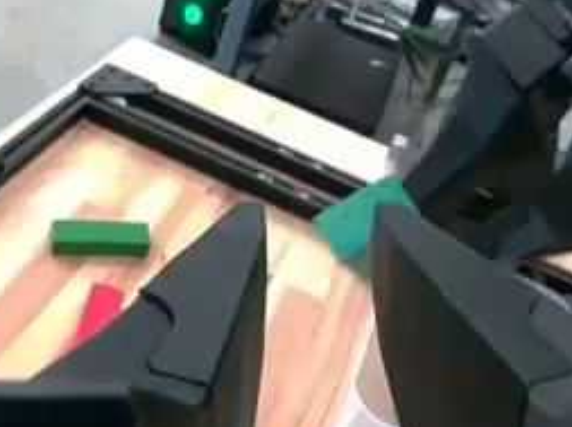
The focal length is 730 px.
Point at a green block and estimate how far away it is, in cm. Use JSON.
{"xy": [84, 238], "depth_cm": 55.8}
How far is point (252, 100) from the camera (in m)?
0.827
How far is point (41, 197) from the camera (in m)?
0.598
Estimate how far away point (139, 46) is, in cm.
85.4
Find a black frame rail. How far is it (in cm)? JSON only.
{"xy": [118, 102], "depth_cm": 71.7}
